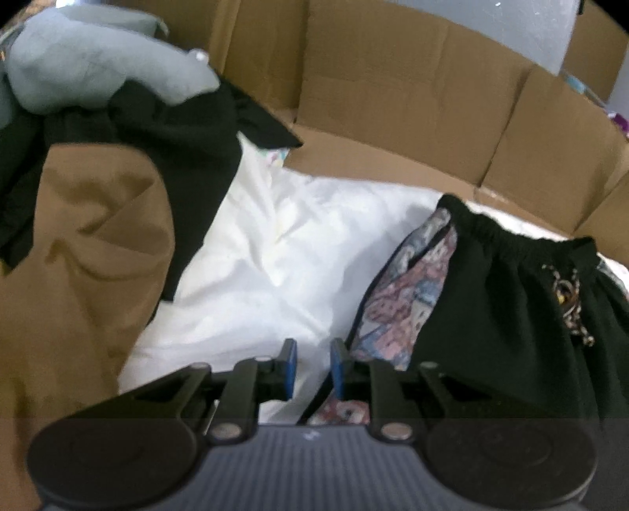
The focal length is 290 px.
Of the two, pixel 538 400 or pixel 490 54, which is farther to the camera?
pixel 490 54

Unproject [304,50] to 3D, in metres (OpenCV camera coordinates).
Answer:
(-0.017, -0.294, 0.307)

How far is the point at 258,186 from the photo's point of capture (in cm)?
21.8

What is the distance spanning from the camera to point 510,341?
18.0 centimetres

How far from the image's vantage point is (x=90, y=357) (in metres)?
0.102

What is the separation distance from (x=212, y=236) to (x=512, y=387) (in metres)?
0.245

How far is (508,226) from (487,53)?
0.223 m

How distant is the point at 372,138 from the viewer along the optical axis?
14.99 inches

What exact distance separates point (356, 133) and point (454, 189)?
162 millimetres

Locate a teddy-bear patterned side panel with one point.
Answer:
[401,299]

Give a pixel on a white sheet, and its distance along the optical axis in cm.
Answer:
(256, 256), 20.2 cm

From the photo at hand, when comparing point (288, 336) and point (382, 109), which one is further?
point (382, 109)

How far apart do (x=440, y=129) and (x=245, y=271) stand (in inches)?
12.79

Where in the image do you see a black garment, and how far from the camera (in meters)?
(491, 307), 0.200 meters

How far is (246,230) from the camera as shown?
0.675ft

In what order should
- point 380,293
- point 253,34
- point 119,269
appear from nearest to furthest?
point 119,269 → point 380,293 → point 253,34

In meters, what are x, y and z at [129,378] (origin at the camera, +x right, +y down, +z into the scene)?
(-0.108, 0.065, 0.130)

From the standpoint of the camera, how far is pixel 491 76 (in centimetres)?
25.0

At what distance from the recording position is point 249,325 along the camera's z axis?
16.9 centimetres

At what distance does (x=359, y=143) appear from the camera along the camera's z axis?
39.0 cm
